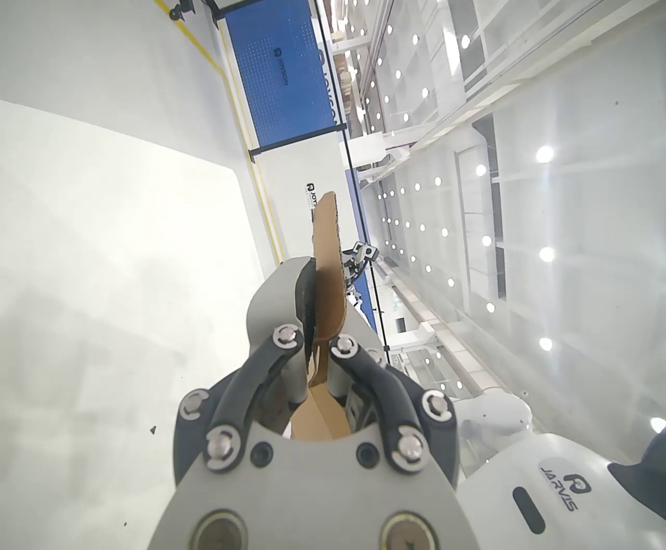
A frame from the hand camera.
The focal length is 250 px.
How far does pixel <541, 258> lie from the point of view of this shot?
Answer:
394 centimeters
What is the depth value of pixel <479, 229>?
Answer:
516 centimeters
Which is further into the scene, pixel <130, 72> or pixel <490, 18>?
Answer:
pixel <490, 18>
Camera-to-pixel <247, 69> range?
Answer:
269 centimeters
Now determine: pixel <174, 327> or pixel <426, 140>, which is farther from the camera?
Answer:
pixel <426, 140>
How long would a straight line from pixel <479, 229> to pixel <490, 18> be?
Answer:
350 centimeters
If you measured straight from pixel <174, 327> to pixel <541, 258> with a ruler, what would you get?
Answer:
532 centimeters
